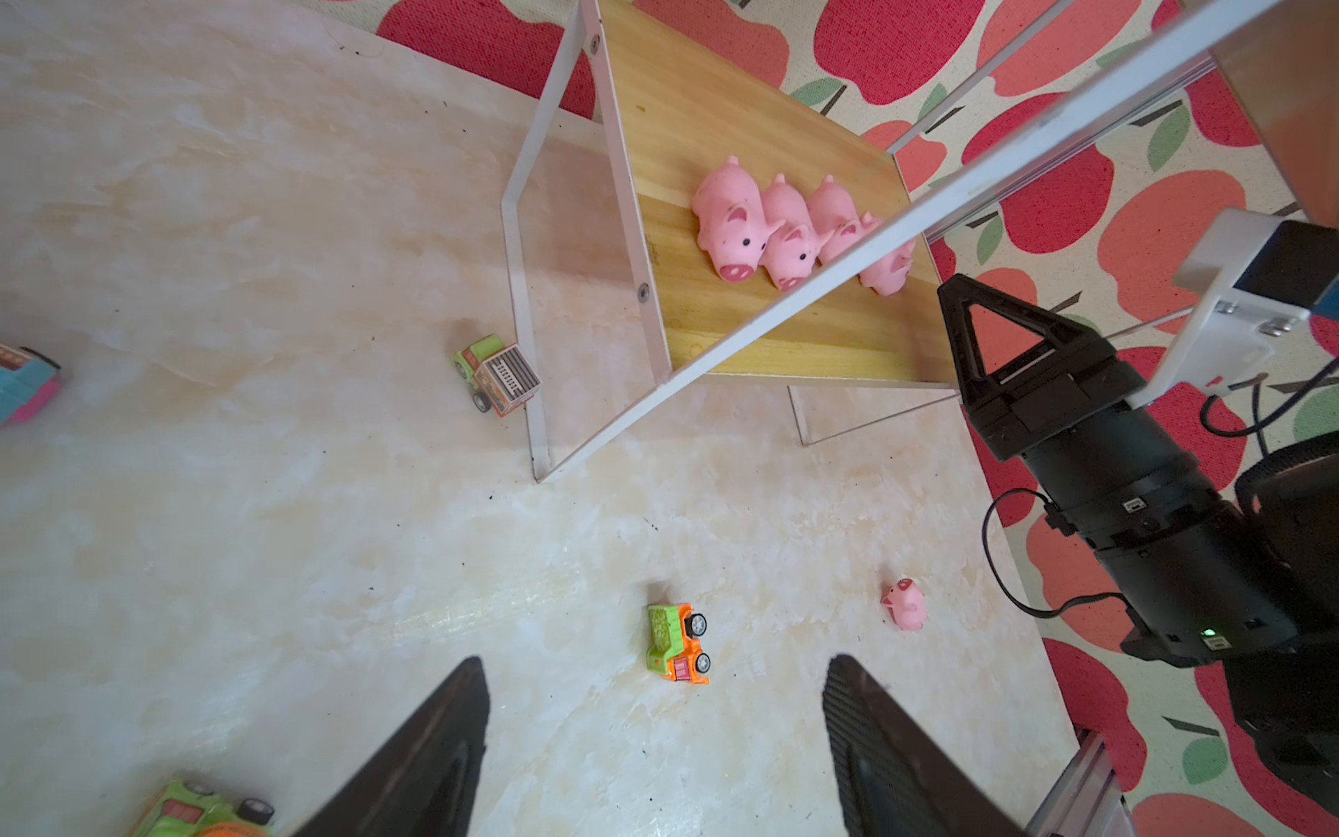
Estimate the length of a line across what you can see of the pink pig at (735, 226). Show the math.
Actual size ~ 4.2 cm
Edges: (703, 181), (759, 259)
Size in pixels = sqrt((759 - 703)**2 + (259 - 181)**2) = 96 px
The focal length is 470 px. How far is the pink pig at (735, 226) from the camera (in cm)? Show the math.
Depth = focal length * actual size / size in pixels = 470 * 4.2 / 96 = 20.6 cm
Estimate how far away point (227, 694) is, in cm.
20.2
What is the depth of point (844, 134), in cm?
35.4
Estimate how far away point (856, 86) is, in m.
0.52
